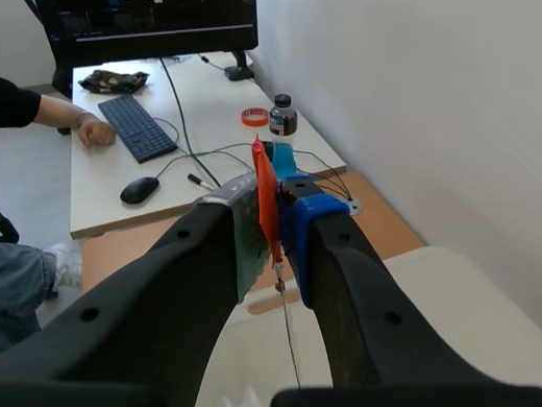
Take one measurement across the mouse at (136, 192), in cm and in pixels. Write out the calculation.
Physical size ≈ 9.1 cm
Edges: (126, 203), (152, 177)
Size in the image = √((152 − 126)² + (203 − 177)²) = 37 px
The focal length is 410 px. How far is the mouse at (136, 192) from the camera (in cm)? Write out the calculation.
Depth = focal length × physical size / size in the image = 410 × 9.1 / 37 = 100.8 cm
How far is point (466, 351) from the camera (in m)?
0.487
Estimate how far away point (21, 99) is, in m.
1.201
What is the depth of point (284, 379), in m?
0.452
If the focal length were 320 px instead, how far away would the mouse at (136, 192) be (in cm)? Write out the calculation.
Depth = focal length × physical size / size in the image = 320 × 9.1 / 37 = 78.7 cm
